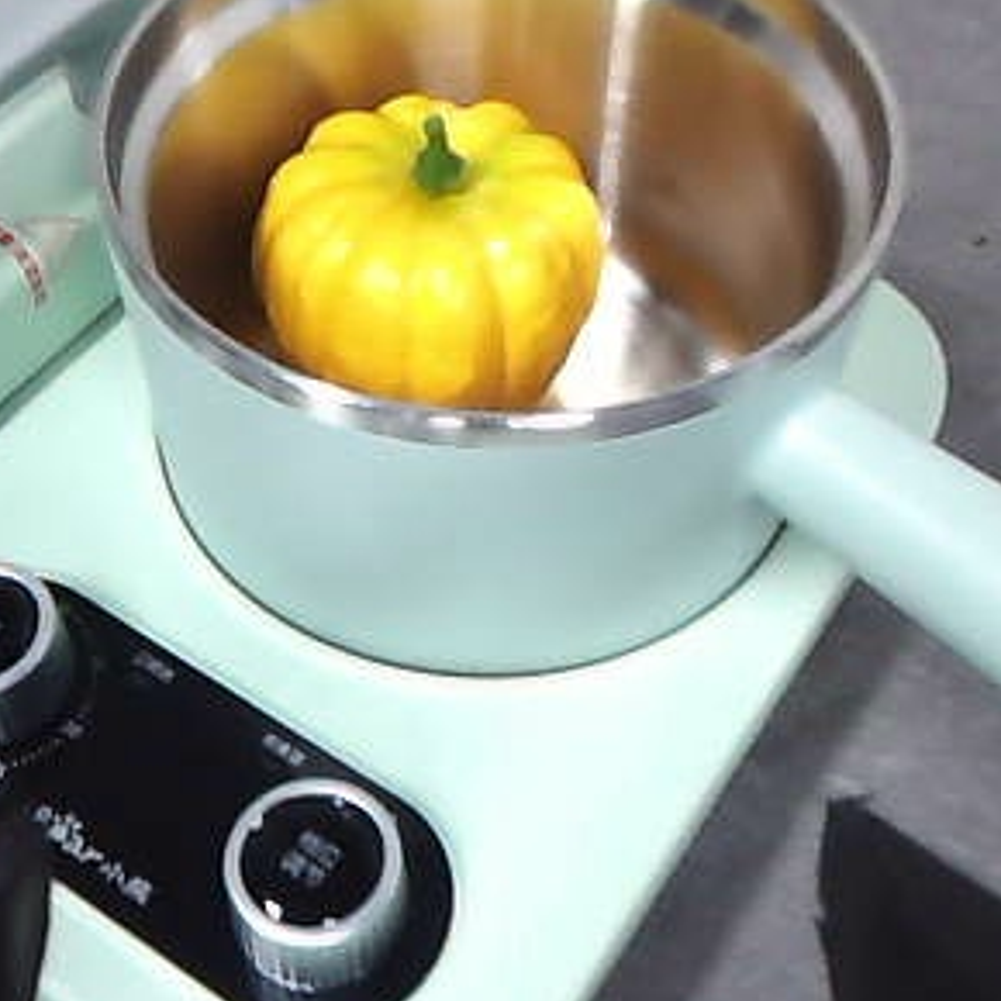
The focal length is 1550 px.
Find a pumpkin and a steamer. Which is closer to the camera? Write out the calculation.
Pumpkin: at (429, 250), depth ≈ 33.4 cm
Steamer: at (453, 526), depth ≈ 28.5 cm
Comparison: 28.5 < 33.4
Answer: steamer
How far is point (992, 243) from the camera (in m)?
0.483
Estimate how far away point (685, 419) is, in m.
0.268
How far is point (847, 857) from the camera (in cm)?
11.5
